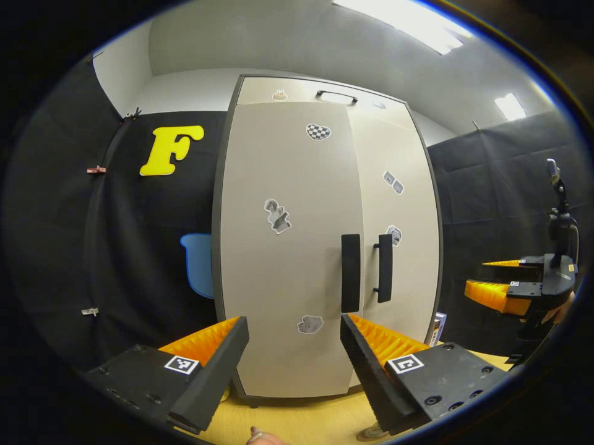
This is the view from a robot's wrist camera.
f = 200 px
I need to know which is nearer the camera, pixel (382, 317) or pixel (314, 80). pixel (382, 317)
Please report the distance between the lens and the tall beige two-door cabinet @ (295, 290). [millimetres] 312
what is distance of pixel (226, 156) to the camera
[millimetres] 339
